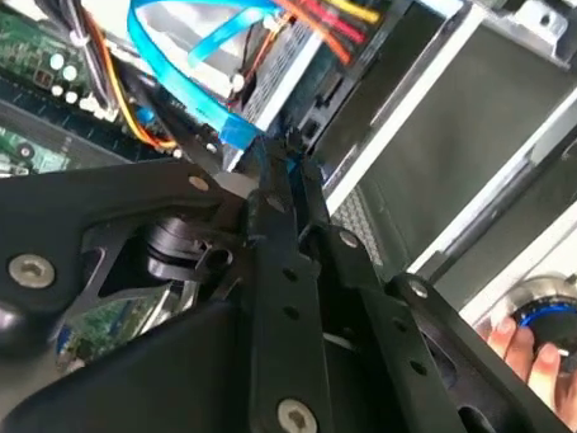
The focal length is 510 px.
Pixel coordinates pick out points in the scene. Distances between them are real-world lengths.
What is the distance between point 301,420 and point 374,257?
19.1 centimetres

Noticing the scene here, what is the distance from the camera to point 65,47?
28.6cm

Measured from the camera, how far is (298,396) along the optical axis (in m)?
0.068

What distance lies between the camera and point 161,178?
0.343ft

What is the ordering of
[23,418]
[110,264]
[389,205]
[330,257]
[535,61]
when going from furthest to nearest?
[389,205], [535,61], [330,257], [110,264], [23,418]

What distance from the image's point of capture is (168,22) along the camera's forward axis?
0.302 meters

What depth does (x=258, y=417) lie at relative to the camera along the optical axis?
6.2cm

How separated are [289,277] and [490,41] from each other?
21.8cm

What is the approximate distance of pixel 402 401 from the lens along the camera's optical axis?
7.7cm

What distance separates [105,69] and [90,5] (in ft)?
0.260

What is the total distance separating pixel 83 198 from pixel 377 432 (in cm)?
6.2

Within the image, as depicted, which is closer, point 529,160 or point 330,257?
point 330,257

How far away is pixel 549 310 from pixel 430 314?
355mm

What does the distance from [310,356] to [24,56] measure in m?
0.291

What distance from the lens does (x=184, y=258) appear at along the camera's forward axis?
4.19 inches

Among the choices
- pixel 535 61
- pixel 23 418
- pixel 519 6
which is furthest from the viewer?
pixel 535 61

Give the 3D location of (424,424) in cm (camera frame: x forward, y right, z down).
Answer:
(7.4, 1.9, 3.0)

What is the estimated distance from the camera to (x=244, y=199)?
119 millimetres

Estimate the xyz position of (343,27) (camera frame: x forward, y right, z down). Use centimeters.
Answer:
(15.9, 1.7, -6.0)

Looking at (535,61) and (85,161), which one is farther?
(85,161)

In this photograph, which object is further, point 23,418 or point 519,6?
point 519,6

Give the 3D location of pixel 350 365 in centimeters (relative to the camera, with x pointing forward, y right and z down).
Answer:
(9.0, 1.1, 2.6)

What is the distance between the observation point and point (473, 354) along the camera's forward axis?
0.107 meters
